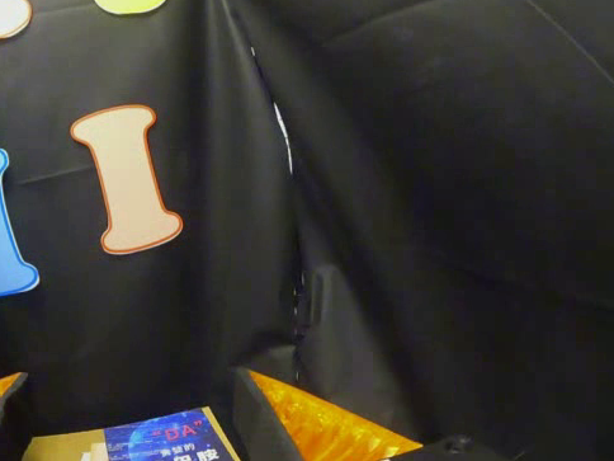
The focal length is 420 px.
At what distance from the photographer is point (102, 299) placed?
701 mm

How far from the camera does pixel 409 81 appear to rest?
18.08 inches

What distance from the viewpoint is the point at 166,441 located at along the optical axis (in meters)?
0.52

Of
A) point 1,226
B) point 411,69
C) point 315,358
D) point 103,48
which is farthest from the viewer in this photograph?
point 315,358

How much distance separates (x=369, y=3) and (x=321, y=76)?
0.18 meters

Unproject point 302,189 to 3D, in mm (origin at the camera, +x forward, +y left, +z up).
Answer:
(777, 7, 86)

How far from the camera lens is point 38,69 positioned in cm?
58.7

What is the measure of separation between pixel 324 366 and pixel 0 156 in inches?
30.43

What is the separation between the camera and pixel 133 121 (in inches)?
27.34

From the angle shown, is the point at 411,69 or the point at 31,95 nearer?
the point at 411,69

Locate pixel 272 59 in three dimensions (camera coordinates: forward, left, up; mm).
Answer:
(693, 42, 352)

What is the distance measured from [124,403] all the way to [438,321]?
2.191 ft

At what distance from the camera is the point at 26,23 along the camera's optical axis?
0.56 meters

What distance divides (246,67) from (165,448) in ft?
2.54

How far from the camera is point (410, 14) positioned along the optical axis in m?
0.41

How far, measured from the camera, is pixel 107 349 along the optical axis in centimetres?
72.1

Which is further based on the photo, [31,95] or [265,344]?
[265,344]

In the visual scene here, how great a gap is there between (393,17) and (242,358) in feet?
2.55

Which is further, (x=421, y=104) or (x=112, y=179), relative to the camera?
(x=112, y=179)

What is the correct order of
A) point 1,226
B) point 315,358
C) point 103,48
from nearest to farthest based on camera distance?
point 1,226, point 103,48, point 315,358

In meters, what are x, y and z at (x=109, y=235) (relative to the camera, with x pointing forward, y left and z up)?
(0.693, 0.365, -0.013)

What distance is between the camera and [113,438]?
0.52 m

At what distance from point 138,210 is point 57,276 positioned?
0.705ft
